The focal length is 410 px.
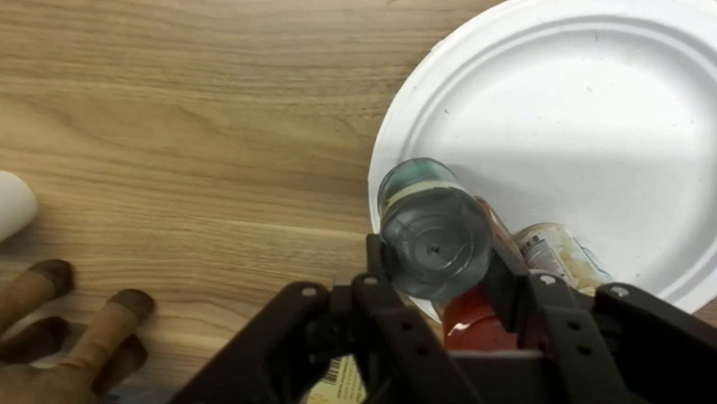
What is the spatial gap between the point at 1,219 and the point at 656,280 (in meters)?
0.425

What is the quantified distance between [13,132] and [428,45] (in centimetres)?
28.8

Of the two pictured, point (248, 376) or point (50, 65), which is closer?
point (248, 376)

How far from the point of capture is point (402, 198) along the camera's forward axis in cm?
15.6

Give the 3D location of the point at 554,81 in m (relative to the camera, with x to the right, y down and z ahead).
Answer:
(0.106, -0.067, 0.224)

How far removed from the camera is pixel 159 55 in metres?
0.253

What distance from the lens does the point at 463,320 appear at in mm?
162

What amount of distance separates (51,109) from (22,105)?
0.072ft

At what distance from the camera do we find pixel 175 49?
0.250 metres

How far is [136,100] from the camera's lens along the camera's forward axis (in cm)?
26.5

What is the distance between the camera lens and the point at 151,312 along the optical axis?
32.8 centimetres

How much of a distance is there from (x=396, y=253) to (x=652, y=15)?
0.543 feet

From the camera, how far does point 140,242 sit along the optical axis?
30.5 centimetres

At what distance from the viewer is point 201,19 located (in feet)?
0.792

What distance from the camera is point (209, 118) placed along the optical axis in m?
0.263

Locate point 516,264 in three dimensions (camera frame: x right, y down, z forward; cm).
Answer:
(5.3, 2.0, 13.9)

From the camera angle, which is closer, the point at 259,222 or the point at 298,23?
the point at 298,23

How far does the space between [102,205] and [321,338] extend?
25.6 centimetres

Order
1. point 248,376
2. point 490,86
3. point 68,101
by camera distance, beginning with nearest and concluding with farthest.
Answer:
point 248,376 < point 490,86 < point 68,101

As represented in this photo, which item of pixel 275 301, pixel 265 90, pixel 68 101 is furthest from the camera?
pixel 68 101

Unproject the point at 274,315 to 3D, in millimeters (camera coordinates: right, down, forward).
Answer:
(-22, 29, 107)

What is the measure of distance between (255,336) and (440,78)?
0.546 feet

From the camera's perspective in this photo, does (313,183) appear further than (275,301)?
Yes
